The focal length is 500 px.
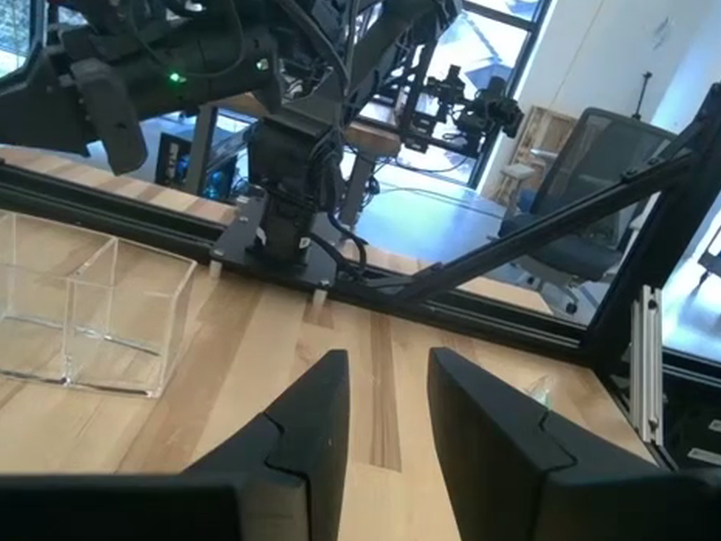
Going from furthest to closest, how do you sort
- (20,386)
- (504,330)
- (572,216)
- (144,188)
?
(144,188) > (504,330) > (572,216) > (20,386)

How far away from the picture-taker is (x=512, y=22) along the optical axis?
391.9 cm

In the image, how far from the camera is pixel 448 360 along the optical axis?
9.8 centimetres

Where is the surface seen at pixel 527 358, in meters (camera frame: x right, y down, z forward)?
(0.176, 0.093, 0.534)

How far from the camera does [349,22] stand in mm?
411

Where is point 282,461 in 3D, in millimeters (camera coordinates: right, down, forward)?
(-9, 23, 60)

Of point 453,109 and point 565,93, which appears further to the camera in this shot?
point 565,93

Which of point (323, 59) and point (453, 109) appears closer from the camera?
point (323, 59)

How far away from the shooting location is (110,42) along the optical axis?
28.9 centimetres

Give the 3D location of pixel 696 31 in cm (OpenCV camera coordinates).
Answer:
(235.6, -167.4, 355.7)

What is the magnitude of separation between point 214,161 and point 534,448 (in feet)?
6.697

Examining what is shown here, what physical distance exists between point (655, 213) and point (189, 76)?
1.442 ft

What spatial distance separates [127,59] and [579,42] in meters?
4.159

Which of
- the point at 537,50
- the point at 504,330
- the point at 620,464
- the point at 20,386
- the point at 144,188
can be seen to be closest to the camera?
the point at 620,464

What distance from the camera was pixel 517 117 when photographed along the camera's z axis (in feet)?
5.676

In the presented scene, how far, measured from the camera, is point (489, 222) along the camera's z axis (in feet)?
12.746

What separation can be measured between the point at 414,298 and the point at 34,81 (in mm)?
378

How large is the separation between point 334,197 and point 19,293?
10.98 inches

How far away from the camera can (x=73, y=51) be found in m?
0.279

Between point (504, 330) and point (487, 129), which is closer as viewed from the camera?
point (504, 330)

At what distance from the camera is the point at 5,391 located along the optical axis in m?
0.293

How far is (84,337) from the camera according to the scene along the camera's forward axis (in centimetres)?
35.7

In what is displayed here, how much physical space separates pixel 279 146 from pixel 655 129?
249.6 cm
